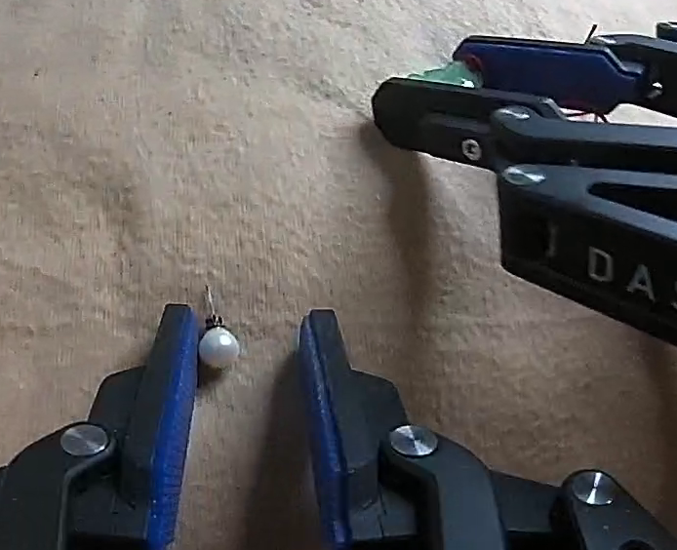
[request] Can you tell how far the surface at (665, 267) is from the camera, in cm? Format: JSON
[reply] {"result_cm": 7.6}
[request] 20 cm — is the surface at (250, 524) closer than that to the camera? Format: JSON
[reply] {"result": true}
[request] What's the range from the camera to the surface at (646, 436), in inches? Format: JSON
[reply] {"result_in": 5.6}
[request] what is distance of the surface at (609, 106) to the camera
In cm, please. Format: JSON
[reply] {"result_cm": 14.5}
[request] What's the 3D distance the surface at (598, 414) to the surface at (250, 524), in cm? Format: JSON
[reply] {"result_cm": 8.9}
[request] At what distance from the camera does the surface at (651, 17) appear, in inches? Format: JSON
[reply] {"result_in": 8.9}
